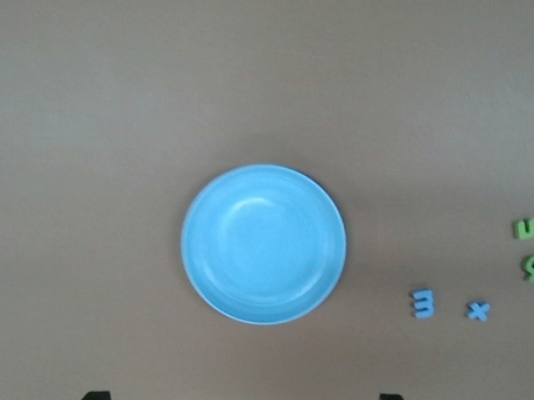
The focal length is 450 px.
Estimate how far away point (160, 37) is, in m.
0.526
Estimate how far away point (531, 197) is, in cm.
57.4
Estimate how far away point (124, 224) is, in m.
0.570
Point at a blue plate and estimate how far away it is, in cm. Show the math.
Pixel: (264, 245)
Edge pixels: (181, 244), (346, 244)
Size in the image = 346 - 181 = 165 px
True size ≈ 20.2 cm
Distance from the camera = focal length · true size / size in the image = 450 · 20.2 / 165 = 55.1 cm
